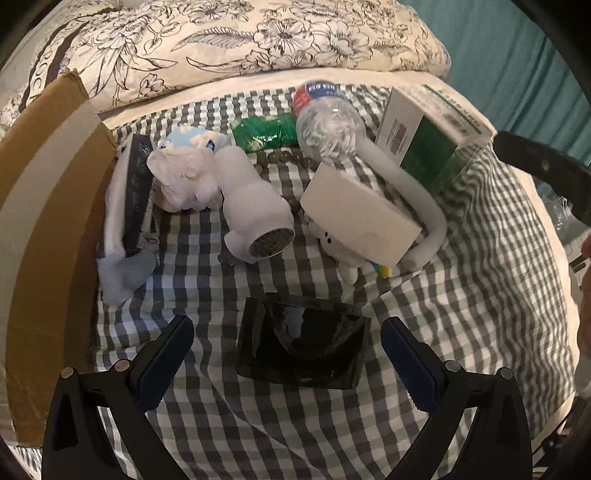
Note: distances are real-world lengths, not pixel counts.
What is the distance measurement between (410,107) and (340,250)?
0.13 metres

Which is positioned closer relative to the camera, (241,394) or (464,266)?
(241,394)

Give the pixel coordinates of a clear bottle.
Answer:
(329, 126)

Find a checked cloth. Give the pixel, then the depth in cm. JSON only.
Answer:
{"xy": [462, 314], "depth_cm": 14.4}

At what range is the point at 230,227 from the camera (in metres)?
0.15

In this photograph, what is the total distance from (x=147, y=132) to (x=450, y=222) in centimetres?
37.6

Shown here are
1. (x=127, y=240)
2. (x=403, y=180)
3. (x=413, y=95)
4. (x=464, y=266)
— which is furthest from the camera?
(x=403, y=180)

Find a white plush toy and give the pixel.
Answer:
[337, 247]

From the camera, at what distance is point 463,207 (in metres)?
0.17

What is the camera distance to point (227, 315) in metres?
0.14

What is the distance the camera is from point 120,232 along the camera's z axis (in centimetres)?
10.0

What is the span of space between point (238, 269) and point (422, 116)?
18.4 cm

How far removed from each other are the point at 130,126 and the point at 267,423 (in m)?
0.38

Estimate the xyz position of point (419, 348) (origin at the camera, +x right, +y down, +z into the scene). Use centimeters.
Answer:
(5.3, 3.8, 7.4)

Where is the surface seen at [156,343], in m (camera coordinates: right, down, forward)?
(-0.053, 0.037, 0.077)

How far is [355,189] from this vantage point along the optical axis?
109 millimetres

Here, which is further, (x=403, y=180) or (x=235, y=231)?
(x=403, y=180)

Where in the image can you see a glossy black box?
(303,347)

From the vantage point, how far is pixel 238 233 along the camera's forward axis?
0.14 m

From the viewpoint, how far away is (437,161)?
5.59 inches

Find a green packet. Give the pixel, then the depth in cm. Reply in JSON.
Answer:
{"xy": [266, 133], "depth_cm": 20.8}

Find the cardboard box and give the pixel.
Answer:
(48, 222)

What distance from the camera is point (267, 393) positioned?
0.12 metres
